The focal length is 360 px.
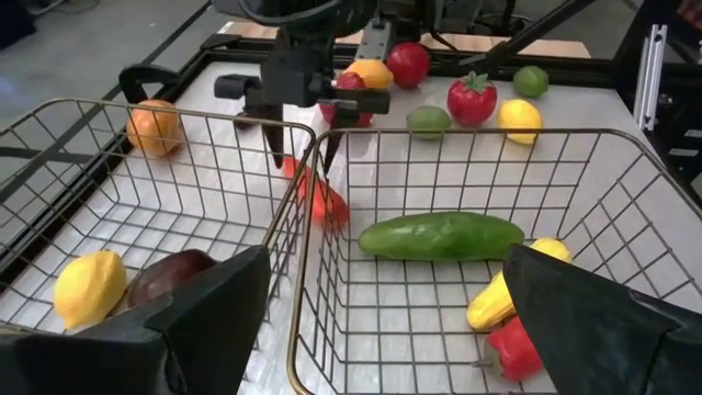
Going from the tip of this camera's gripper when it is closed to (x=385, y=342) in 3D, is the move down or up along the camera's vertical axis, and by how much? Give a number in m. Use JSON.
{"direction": "down", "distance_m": 0.109}

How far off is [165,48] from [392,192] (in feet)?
9.453

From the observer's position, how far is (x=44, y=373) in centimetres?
3.8

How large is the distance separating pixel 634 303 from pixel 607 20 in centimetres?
370.3

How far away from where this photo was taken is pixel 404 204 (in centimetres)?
39.8

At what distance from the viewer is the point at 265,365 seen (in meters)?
0.305

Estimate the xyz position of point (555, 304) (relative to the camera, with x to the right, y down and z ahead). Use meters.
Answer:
(0.047, 0.024, 0.083)

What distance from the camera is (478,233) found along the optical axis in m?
0.338

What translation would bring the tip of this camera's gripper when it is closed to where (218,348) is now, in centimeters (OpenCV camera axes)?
(-3.9, 1.2, -3.5)

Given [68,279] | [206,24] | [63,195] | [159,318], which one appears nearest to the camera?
[159,318]

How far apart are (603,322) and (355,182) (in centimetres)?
39.5

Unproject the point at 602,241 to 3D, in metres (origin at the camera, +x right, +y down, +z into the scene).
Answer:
(0.278, 0.046, 0.394)

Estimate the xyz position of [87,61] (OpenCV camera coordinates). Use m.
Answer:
(-1.933, -1.007, 2.543)

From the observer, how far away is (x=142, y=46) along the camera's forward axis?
2703 mm

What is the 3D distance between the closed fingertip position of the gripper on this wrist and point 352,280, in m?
0.261

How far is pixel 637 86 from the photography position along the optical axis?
1.809 ft

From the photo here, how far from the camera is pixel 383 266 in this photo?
0.372 metres

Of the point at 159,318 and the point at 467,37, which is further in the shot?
the point at 467,37

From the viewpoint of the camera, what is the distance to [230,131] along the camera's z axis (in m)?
0.531

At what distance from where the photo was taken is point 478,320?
310 millimetres

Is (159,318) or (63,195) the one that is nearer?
(159,318)

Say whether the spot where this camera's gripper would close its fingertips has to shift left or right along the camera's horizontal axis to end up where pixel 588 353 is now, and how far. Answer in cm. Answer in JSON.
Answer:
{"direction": "right", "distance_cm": 3.9}

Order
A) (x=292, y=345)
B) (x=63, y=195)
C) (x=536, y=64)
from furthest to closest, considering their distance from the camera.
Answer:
(x=536, y=64), (x=63, y=195), (x=292, y=345)

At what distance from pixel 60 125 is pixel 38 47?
1237mm

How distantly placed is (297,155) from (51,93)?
104.23 inches

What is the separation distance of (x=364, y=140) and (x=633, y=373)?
0.469m

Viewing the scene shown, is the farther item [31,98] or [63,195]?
[31,98]
